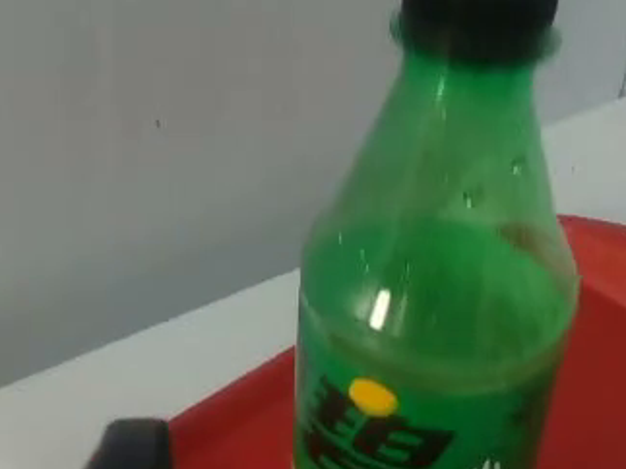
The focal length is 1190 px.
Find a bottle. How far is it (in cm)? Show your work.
Pixel: (438, 291)
Opposite edges: (302, 268), (575, 278)
Size in pixels = √((575 - 302)² + (278 - 268)²) = 273 px
Physical size ≈ 6.1 cm
Distance from the camera = focal length · physical size / size in pixels = 1190 · 6.1 / 273 = 26.6 cm
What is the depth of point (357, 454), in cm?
10.6
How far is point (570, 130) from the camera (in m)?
0.628
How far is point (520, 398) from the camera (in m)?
0.261
